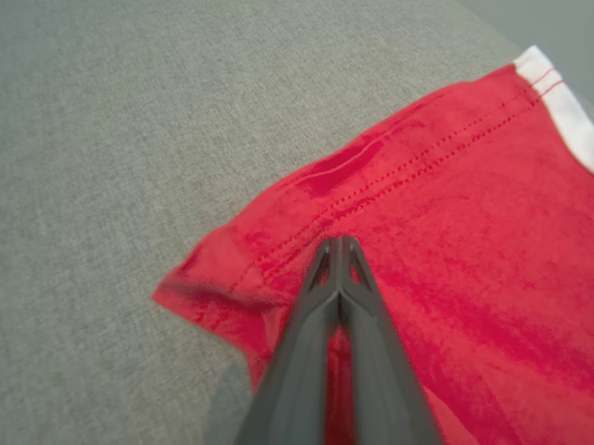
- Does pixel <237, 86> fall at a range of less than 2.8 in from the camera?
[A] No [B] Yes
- [A]
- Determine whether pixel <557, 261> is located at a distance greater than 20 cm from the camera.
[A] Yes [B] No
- [B]
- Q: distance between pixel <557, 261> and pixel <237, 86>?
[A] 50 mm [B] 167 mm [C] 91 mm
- [B]
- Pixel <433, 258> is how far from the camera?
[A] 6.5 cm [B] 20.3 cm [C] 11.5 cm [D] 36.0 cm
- [C]
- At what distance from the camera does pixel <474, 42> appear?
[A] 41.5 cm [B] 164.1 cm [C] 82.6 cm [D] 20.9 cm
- [D]
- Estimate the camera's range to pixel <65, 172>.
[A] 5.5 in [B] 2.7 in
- [A]
